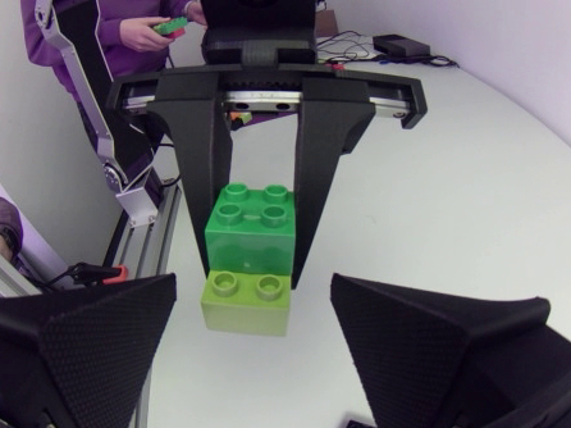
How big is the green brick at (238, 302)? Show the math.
True size ≈ 3.0 cm
Opposite edges: (201, 300), (288, 306)
Apparent size = √((288 − 201)² + (306 − 300)²) = 87 px
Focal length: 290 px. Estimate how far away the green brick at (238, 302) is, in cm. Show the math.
Depth = focal length × true size / apparent size = 290 × 3.0 / 87 = 10.0 cm
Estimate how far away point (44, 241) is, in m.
1.08
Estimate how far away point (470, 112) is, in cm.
52.4
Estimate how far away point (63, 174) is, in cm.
130.1
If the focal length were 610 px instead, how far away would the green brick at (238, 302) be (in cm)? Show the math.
Depth = focal length × true size / apparent size = 610 × 3.0 / 87 = 21.0 cm
